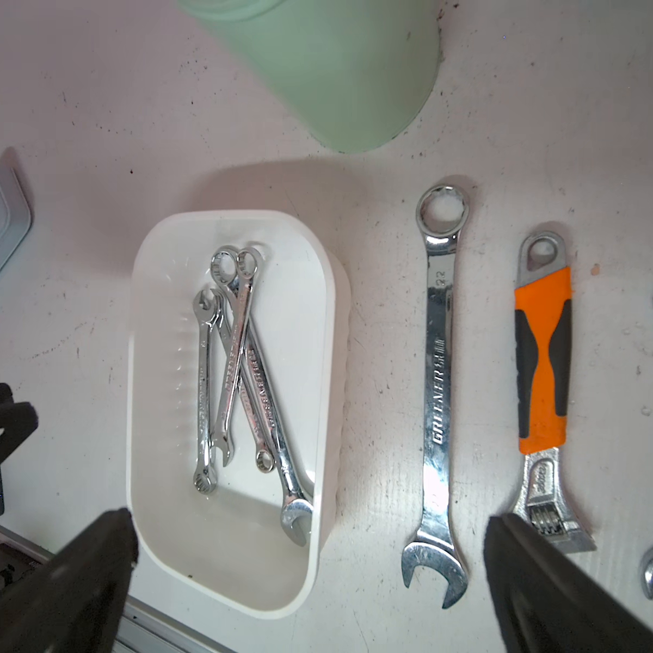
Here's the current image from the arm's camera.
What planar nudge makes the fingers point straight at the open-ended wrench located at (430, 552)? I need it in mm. right by 74; down by 152
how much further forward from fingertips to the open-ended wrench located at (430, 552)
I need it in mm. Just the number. 97
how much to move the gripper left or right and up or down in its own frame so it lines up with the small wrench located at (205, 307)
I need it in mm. left by 104; down by 44
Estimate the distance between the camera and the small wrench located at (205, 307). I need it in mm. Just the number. 326
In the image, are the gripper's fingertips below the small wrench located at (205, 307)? yes
